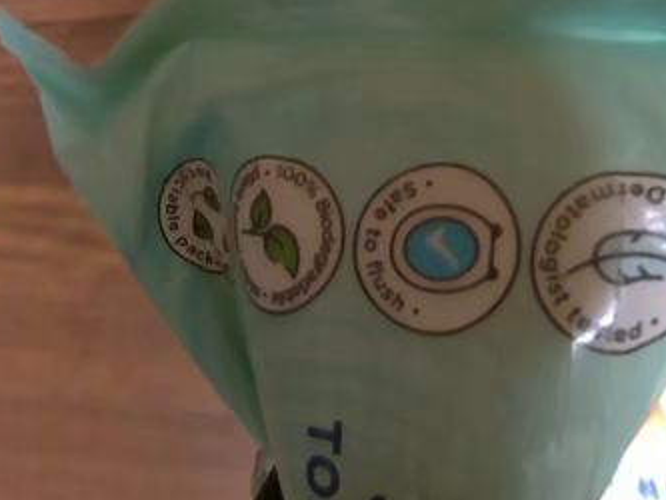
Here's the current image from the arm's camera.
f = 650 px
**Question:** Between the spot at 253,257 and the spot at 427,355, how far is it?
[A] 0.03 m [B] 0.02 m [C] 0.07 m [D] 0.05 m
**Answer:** B

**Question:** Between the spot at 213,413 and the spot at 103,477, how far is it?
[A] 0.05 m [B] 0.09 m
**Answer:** A

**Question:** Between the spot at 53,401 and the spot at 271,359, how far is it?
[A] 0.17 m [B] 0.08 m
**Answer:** A

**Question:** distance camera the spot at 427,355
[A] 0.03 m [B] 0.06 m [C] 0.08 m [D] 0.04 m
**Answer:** B

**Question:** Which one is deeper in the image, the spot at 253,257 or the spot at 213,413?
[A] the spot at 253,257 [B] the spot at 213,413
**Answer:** B

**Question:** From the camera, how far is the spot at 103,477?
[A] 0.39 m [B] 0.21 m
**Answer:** B

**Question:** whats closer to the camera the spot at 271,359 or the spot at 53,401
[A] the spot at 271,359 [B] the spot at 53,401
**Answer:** A

